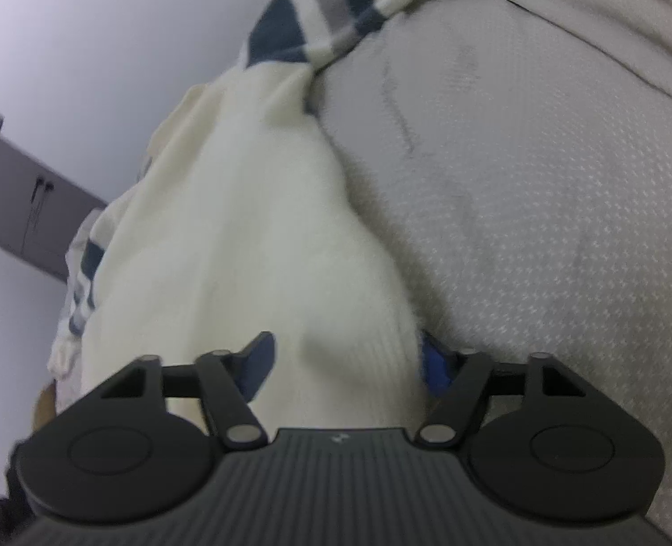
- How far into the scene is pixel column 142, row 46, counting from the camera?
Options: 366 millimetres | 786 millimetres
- 786 millimetres
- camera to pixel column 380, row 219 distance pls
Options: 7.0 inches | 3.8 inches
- 7.0 inches
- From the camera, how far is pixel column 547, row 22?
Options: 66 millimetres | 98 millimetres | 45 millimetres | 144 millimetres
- 144 millimetres
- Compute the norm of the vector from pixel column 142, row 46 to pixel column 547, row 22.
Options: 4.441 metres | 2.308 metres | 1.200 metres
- 1.200 metres
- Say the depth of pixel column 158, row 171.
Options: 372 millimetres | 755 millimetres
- 372 millimetres
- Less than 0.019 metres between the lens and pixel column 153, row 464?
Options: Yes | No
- No
